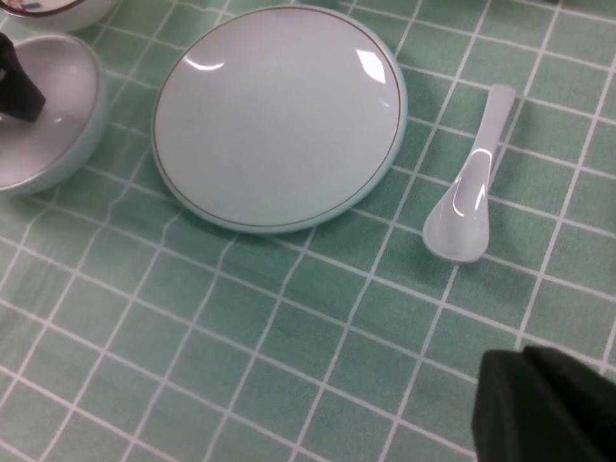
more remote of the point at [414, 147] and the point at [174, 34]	the point at [174, 34]
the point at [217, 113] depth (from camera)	16.7 inches
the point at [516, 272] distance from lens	14.5 inches
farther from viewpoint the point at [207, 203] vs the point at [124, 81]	the point at [124, 81]
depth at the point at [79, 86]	17.8 inches
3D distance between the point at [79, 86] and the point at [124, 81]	1.4 inches
